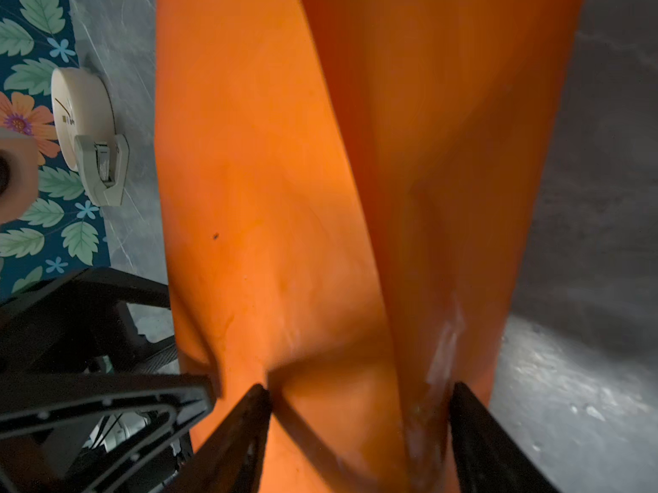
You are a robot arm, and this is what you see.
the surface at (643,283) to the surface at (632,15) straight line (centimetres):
7.9
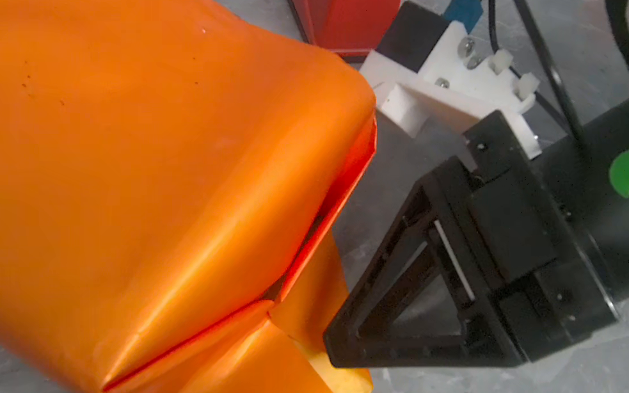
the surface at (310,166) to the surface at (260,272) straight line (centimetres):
3.6
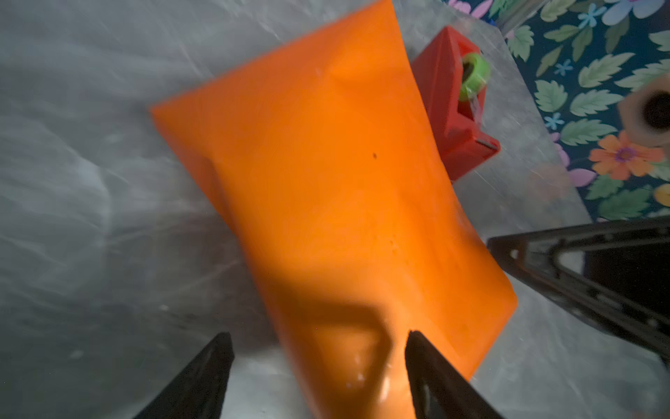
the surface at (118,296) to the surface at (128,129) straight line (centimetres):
10.4
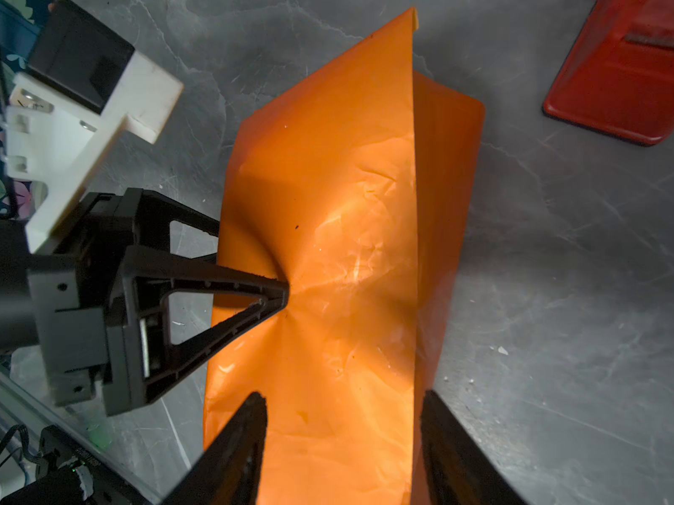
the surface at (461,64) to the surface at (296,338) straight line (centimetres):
20.7
